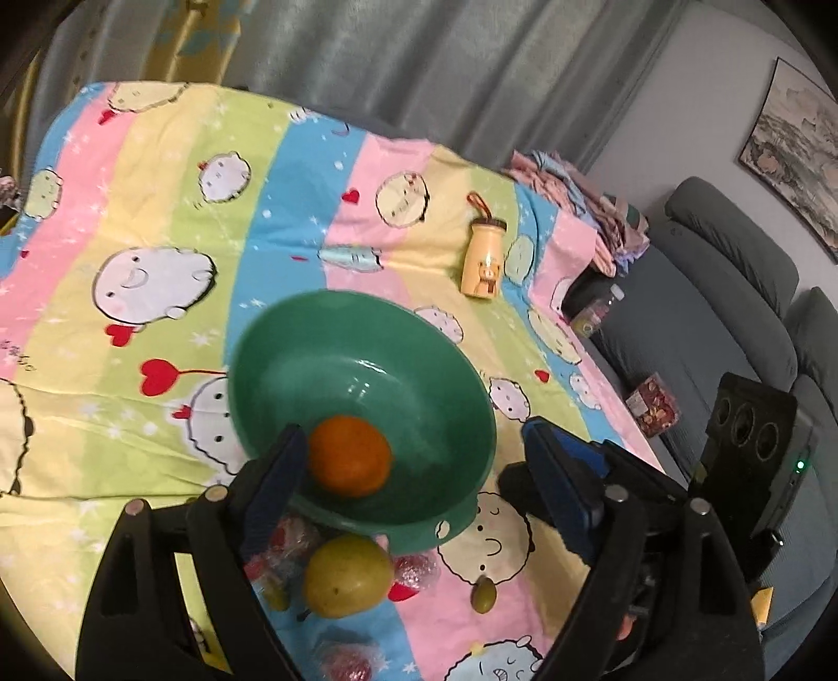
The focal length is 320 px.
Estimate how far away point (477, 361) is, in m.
0.431
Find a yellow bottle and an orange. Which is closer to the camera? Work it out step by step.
Yellow bottle: pixel (485, 265), depth ≈ 52.0 cm
Orange: pixel (350, 456), depth ≈ 20.9 cm
Depths: 20.9 < 52.0
Closer: orange
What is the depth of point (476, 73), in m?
0.710
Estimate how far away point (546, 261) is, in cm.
68.1
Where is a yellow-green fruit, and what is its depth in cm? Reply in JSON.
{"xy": [349, 577], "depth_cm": 14.8}
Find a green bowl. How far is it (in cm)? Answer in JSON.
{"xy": [419, 362], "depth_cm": 32.2}
